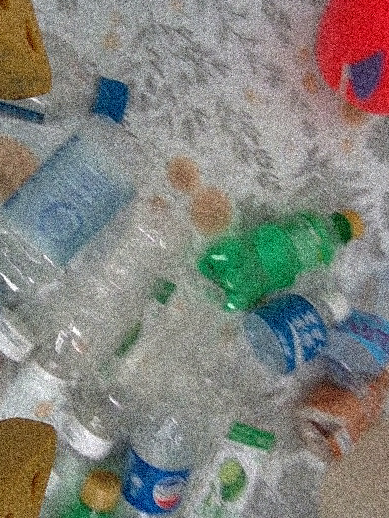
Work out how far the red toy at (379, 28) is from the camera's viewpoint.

Estimated at 0.308 m.

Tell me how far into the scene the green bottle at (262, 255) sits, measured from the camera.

Estimated at 0.335 m.

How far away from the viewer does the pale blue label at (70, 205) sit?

Its depth is about 0.261 m.

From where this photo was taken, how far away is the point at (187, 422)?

Roughly 0.315 m.

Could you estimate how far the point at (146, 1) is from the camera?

It's roughly 0.316 m from the lens.

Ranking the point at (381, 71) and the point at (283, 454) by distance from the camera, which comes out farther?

The more distant is the point at (283, 454).

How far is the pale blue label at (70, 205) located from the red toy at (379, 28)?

Best guess: 0.272 m.

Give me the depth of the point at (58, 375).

It's 0.282 m away.

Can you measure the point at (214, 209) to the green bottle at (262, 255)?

The distance is about 0.063 m.

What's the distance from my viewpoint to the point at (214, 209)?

Somewhere near 0.363 m.

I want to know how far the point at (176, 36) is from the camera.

Around 0.329 m.

